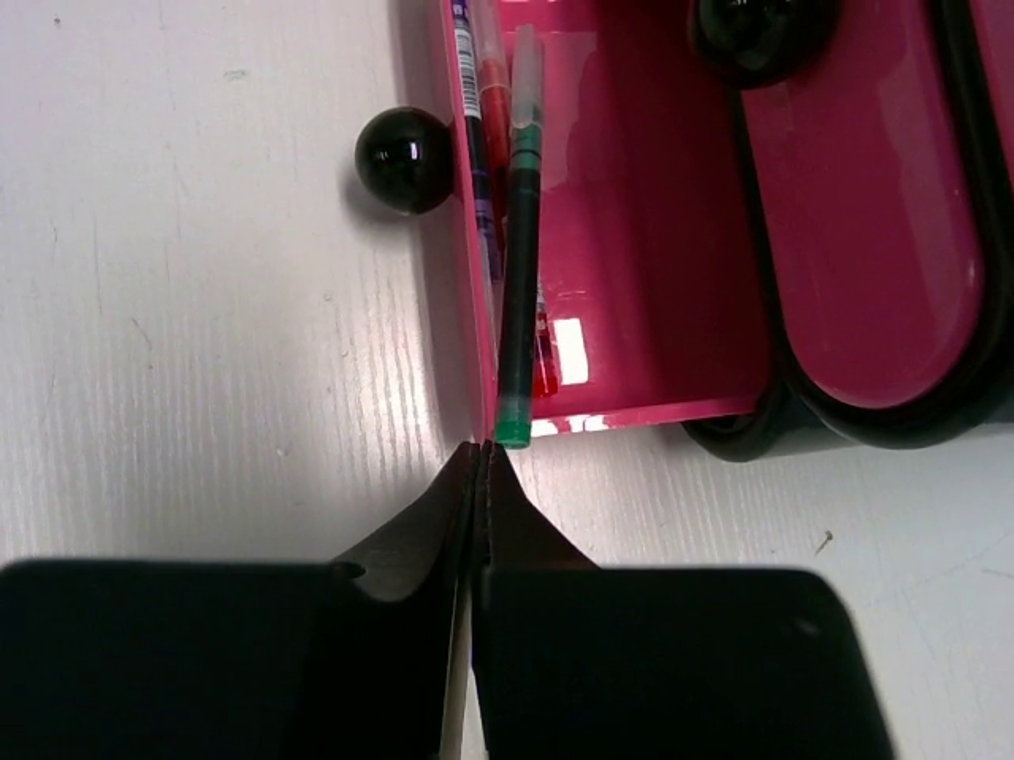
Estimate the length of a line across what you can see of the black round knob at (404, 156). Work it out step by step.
True size ≈ 2.8 cm
Edge pixels: (404, 108), (404, 211)
Size in pixels = 211 - 108 = 103 px
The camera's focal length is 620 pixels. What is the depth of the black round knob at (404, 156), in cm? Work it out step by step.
Distance = focal length · true size / size in pixels = 620 · 2.8 / 103 = 16.9 cm
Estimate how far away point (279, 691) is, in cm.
3.0
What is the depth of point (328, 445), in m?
0.188
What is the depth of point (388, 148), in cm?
17.4
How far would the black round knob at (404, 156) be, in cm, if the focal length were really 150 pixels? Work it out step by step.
Distance = focal length · true size / size in pixels = 150 · 2.8 / 103 = 4.1 cm
